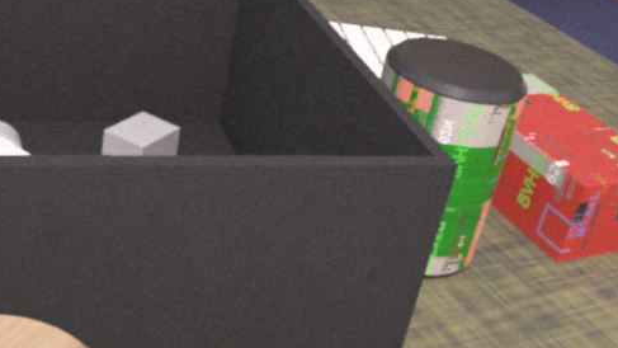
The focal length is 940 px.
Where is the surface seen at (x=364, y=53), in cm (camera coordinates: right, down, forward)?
(4.3, -9.2, 72.4)

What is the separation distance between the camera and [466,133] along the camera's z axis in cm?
45.3

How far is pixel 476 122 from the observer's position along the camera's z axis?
450 mm

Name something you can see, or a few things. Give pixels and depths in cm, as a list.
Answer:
- box (579, 180): 51.9 cm

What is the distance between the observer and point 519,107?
46.3 centimetres

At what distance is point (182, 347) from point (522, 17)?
0.69m

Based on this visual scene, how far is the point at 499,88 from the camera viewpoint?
1.493 feet

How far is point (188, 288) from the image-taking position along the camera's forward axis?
337 millimetres

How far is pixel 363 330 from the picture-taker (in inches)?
14.89

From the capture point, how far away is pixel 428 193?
35.2 centimetres

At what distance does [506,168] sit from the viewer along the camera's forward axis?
1.869 ft

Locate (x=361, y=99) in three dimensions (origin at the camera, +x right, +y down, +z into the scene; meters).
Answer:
(0.023, -0.032, 0.411)
